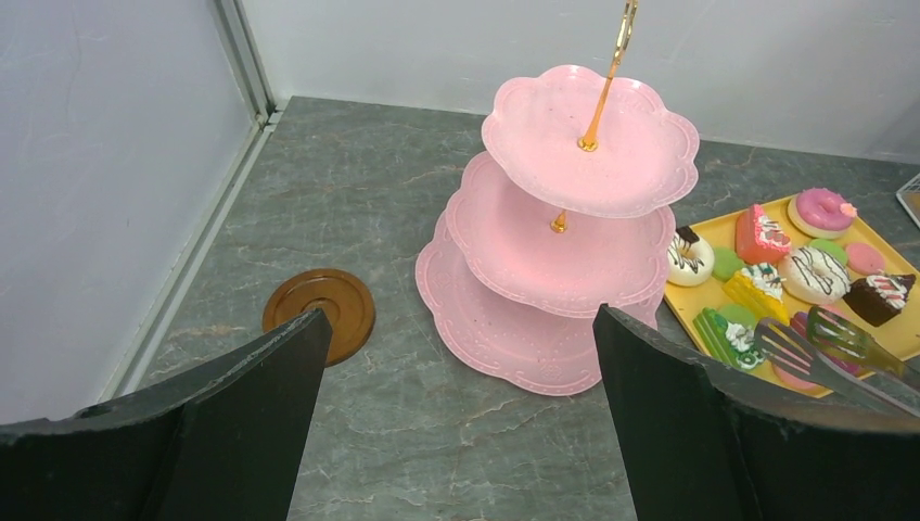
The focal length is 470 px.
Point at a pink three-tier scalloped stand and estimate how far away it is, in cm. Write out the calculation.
Position in the image: (515, 281)
Edge pixels: (496, 376), (637, 83)
Size in pixels = sqrt((637 - 496)^2 + (376 - 83)^2) = 325 px
Physical size: about 28.2 cm
Depth = focal length * physical size / size in pixels = 470 * 28.2 / 325 = 40.8 cm
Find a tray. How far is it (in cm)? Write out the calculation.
Position in the image: (566, 271)
Edge pixels: (446, 210), (666, 277)
Size in pixels = sqrt((666 - 446)^2 + (277 - 210)^2) = 230 px
Physical size: about 19.6 cm
Depth = focal length * physical size / size in pixels = 470 * 19.6 / 230 = 40.1 cm
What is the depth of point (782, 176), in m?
0.644
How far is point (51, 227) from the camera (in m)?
0.396
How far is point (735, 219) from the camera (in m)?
0.581
